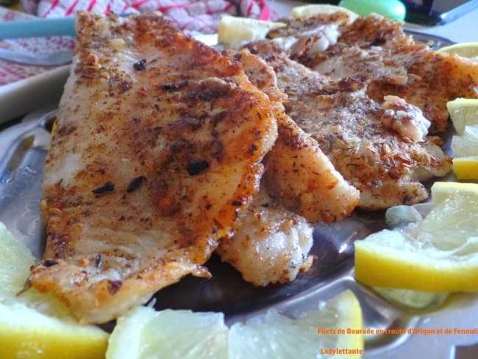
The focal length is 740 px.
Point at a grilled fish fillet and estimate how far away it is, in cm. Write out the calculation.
Location: (145, 162)
Edge pixels: (93, 321), (185, 37)
Apparent size = √((185 - 93)² + (321 - 37)²) = 299 px
Actual size ≈ 11.5 cm
Distance from the camera = focal length × actual size / apparent size = 740 × 11.5 / 299 = 28.5 cm
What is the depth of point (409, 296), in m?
0.265
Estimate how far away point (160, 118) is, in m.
0.304
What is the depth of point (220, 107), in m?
0.292
